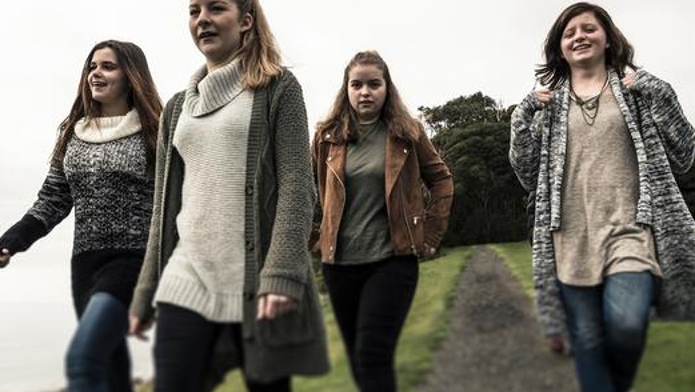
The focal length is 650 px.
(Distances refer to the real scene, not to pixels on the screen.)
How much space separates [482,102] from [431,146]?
122ft

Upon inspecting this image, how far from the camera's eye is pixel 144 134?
359cm

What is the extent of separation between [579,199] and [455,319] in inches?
226

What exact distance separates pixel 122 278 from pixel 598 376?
2334 mm

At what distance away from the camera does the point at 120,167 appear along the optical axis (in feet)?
11.3

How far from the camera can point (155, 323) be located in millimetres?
2527

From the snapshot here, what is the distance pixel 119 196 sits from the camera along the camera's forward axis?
340cm

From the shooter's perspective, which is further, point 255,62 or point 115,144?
point 115,144

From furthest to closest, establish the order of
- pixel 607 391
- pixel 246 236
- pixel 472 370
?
pixel 472 370, pixel 607 391, pixel 246 236

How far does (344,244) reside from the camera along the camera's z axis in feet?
12.1

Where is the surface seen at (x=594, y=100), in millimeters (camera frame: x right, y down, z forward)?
(1356, -524, 3612)

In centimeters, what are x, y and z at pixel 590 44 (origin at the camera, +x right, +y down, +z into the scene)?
(135, -84, 365)

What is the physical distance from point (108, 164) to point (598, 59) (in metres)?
2.78

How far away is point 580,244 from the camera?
332 centimetres

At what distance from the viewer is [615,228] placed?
323 centimetres

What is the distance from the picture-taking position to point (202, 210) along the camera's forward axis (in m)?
2.55

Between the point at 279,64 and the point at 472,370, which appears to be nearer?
the point at 279,64

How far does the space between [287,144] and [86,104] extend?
178 centimetres

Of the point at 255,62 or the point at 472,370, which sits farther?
the point at 472,370

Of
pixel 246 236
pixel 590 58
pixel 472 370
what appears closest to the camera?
pixel 246 236

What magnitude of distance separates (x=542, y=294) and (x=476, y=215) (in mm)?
28092

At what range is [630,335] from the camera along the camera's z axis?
119 inches

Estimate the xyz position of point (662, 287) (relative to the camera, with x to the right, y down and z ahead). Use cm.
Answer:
(163, 48, 341)
